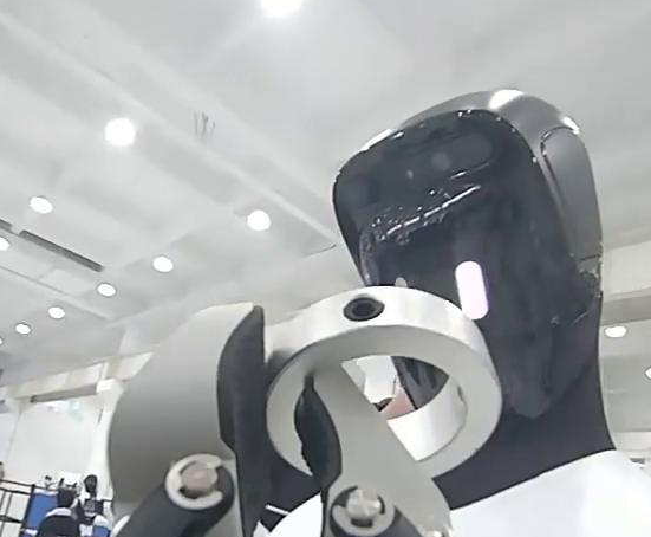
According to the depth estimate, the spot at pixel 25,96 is 17.8 feet from the camera.
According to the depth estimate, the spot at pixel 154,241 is 22.5 feet from the camera.
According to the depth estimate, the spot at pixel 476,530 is 0.9 feet from the camera.
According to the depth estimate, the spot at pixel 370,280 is 1.4 feet from the camera.
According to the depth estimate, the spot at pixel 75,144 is 19.1 feet from the camera.
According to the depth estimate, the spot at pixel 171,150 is 18.6 feet from the camera.
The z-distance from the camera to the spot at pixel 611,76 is 15.4 feet.
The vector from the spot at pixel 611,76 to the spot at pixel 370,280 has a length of 16.4 feet.
